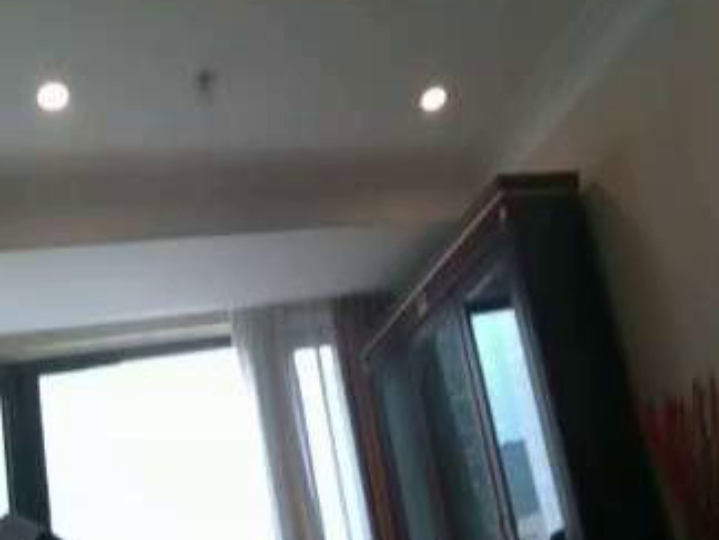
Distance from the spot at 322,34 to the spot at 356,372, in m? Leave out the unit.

2.01

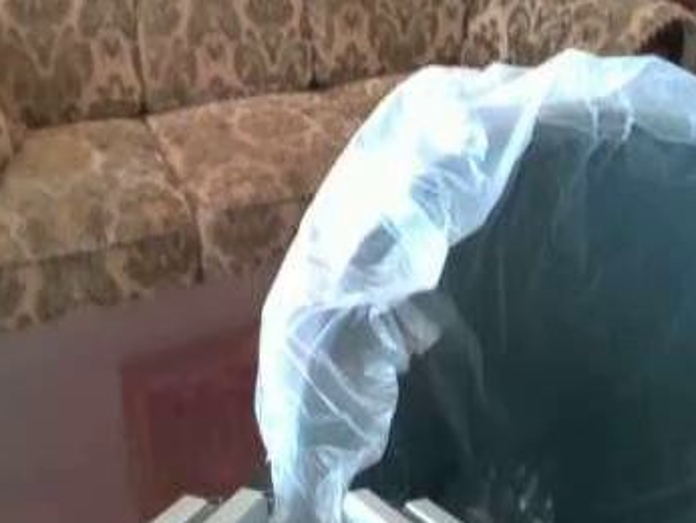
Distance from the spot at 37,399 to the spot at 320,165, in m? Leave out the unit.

0.83

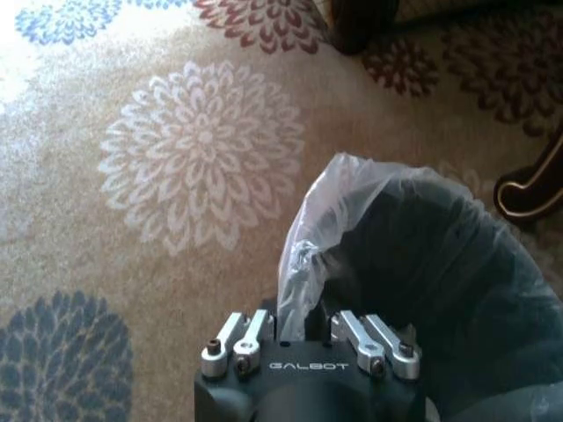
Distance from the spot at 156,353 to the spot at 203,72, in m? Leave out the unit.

0.57

